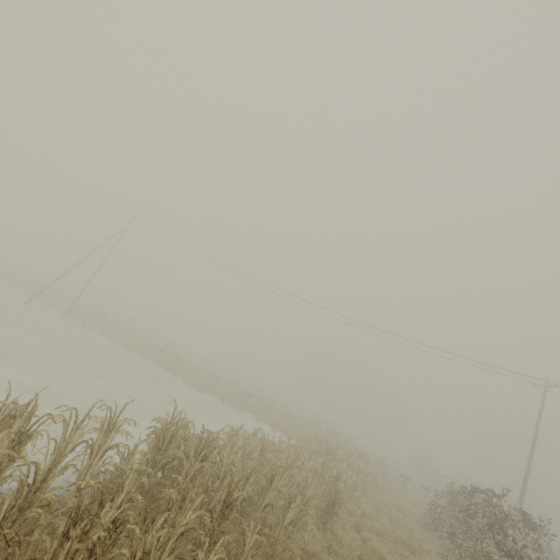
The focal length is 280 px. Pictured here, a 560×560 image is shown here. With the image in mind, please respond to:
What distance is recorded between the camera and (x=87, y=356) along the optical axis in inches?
778

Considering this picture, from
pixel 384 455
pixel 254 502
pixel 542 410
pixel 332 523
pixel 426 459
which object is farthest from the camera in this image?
pixel 384 455

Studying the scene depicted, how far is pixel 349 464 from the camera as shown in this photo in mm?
18359

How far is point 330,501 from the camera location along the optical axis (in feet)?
32.0

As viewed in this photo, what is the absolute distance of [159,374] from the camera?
2612 cm

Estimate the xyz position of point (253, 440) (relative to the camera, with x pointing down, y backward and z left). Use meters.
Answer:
(6.63, -11.55, 1.10)

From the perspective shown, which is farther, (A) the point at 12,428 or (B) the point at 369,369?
(B) the point at 369,369

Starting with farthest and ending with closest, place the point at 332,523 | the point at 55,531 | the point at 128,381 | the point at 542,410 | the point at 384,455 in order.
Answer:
the point at 384,455, the point at 542,410, the point at 128,381, the point at 332,523, the point at 55,531

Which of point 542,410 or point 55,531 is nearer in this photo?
point 55,531

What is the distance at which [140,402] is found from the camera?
51.3 ft

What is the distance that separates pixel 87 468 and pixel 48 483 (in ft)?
7.39

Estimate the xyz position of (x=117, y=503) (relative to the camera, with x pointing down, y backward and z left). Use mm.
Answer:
(3197, -4004, 2321)

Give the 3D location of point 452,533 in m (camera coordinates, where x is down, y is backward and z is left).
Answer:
(11.63, -12.85, -7.93)

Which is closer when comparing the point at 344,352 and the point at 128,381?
the point at 128,381
